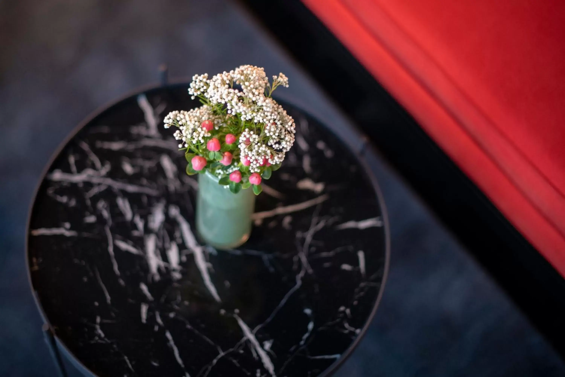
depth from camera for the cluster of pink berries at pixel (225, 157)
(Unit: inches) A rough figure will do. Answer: That's 33 inches.
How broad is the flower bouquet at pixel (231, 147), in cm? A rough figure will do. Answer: About 13 centimeters across.
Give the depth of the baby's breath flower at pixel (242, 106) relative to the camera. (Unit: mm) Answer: Roughly 820 millimeters from the viewpoint.
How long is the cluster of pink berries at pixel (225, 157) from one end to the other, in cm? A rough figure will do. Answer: Maybe 8 centimeters.
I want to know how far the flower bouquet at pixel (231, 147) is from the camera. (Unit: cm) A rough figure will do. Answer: Roughly 86 centimeters.
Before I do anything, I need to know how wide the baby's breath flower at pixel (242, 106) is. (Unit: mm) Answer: Around 133 millimeters, I'd say.
